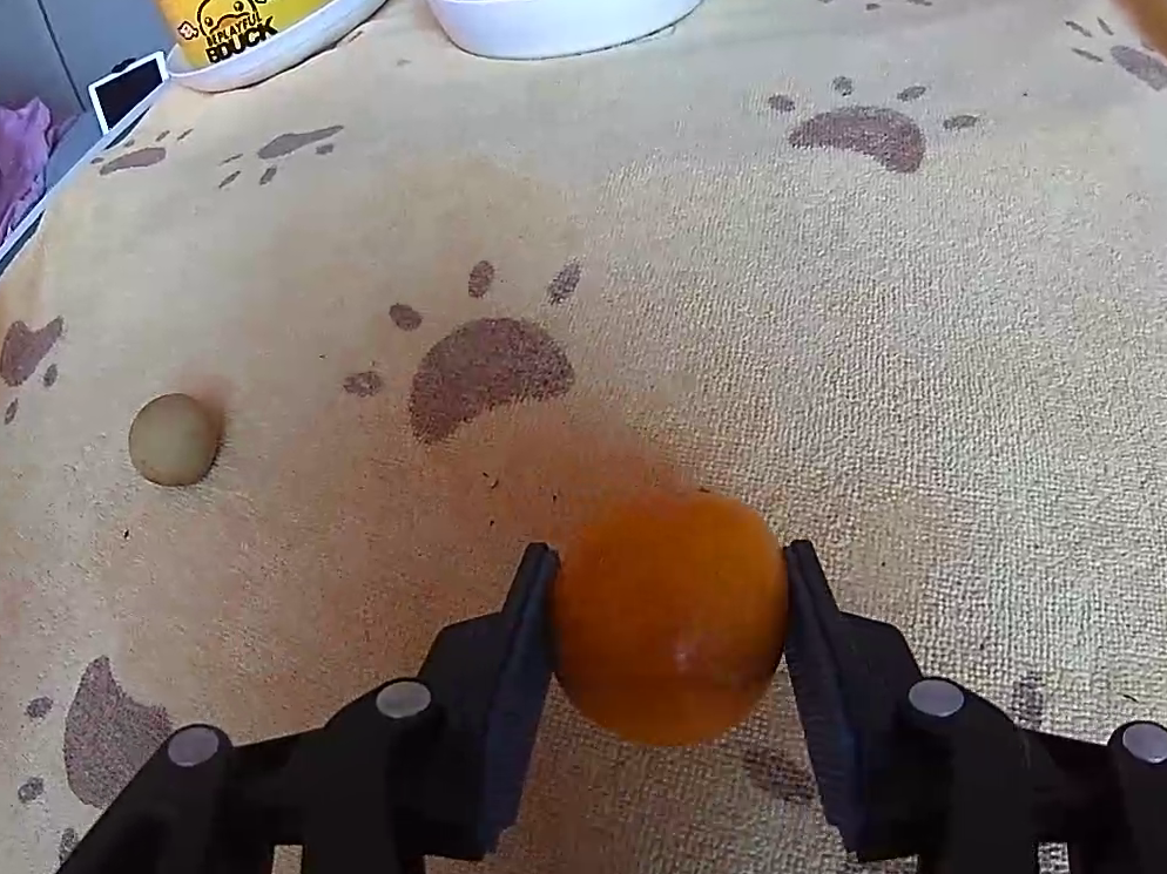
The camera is 13.6 cm above the table.
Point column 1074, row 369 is 0.0 cm above the table.
